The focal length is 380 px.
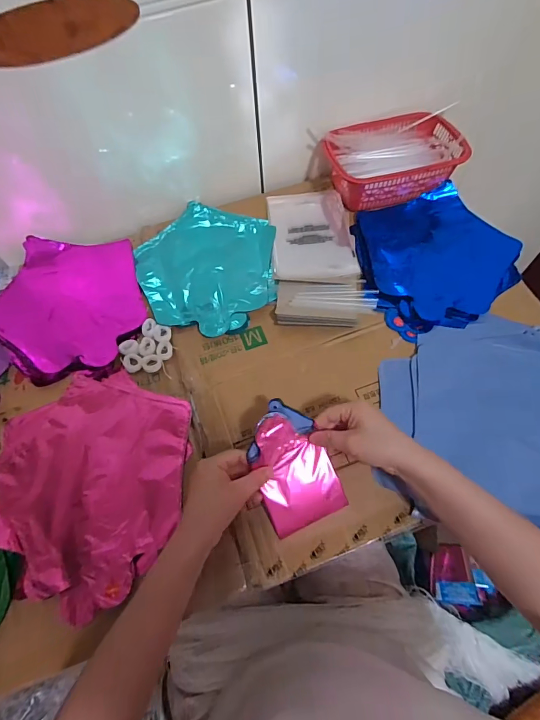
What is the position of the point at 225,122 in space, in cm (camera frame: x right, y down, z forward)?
(-6.8, -36.6, 59.3)

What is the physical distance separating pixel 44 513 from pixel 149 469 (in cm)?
12.5

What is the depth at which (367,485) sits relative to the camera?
44.7 cm

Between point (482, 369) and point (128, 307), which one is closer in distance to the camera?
point (482, 369)

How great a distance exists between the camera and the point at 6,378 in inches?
20.84

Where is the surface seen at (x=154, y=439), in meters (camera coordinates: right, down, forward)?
(-0.145, 0.100, 0.481)

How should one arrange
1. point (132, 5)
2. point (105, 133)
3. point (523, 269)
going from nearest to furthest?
point (132, 5) → point (105, 133) → point (523, 269)

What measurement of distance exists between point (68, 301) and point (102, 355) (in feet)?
0.411

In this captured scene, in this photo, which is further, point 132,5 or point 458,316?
point 458,316

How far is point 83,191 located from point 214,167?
211 mm

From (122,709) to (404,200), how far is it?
73.0 cm

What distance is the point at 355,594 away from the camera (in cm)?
51.9

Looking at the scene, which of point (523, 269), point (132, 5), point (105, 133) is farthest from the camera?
point (523, 269)

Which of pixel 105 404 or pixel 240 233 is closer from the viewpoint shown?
pixel 105 404

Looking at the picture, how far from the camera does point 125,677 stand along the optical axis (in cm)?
32.7

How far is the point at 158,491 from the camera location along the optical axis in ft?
1.489

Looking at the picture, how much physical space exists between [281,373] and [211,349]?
0.103m

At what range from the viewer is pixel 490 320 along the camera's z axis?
543mm

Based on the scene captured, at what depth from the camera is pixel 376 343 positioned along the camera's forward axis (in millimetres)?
530

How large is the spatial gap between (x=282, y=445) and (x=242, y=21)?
53.2 cm

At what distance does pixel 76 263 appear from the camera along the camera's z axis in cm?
62.7

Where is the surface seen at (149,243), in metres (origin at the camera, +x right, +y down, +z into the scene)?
(-0.196, -0.189, 0.626)

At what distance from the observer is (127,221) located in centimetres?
63.6
